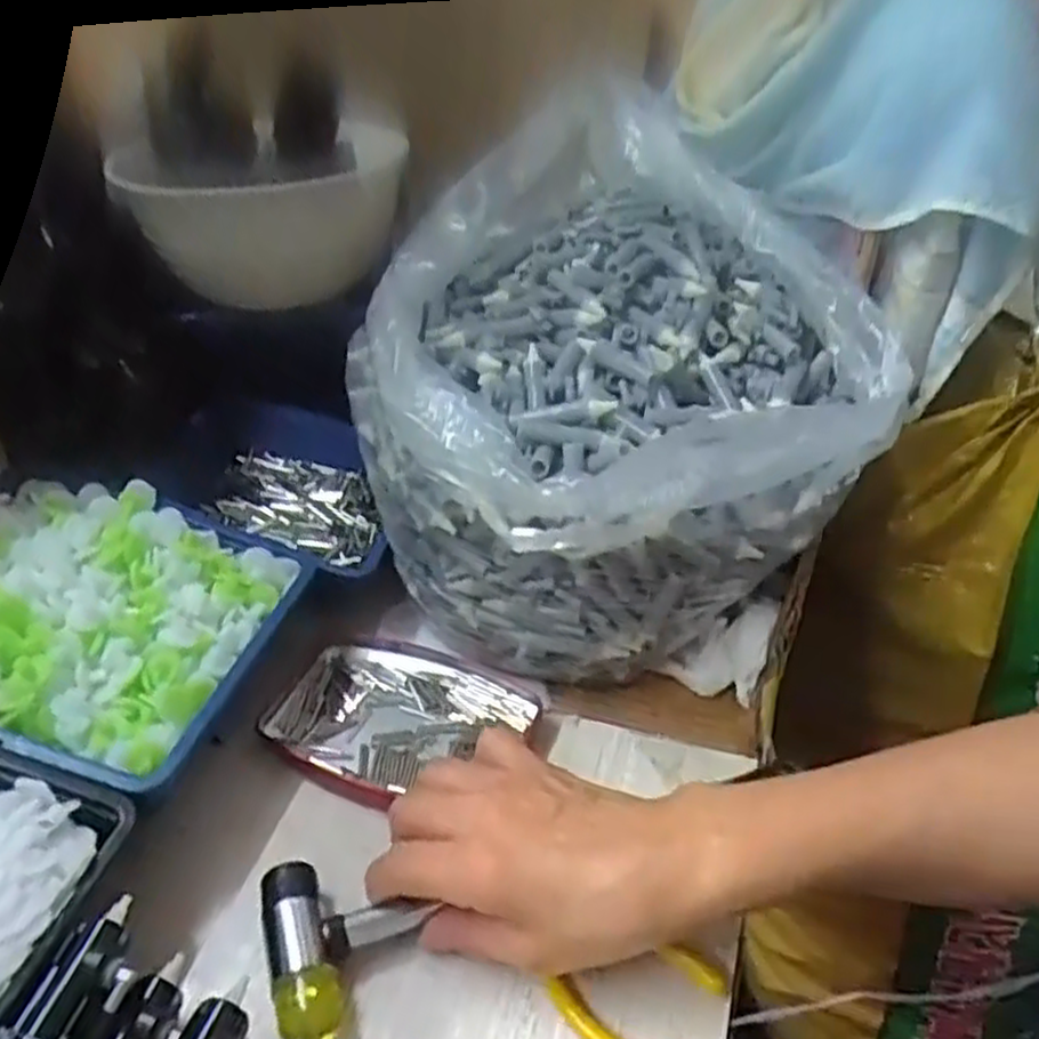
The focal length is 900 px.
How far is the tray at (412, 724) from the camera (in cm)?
43.2
